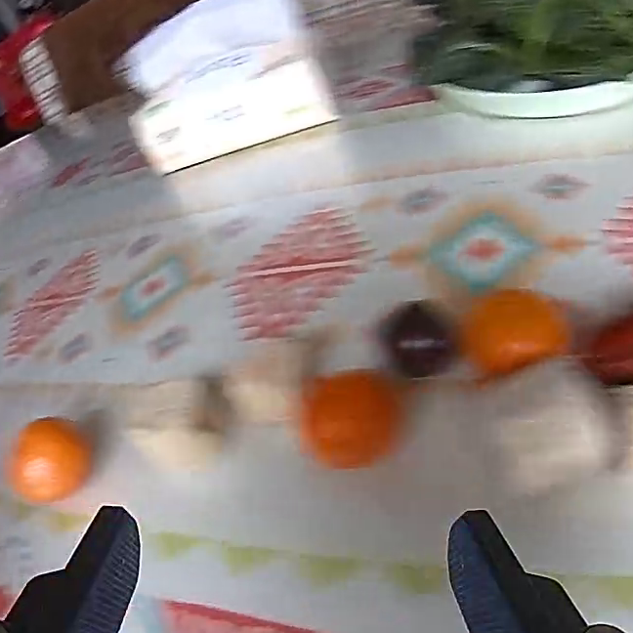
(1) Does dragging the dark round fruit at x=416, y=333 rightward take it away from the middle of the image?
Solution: yes
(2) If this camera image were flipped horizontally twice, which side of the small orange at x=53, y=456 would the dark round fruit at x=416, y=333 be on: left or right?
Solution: right
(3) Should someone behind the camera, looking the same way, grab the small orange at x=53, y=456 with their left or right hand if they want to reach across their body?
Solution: right
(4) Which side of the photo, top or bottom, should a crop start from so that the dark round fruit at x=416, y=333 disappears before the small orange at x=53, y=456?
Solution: top
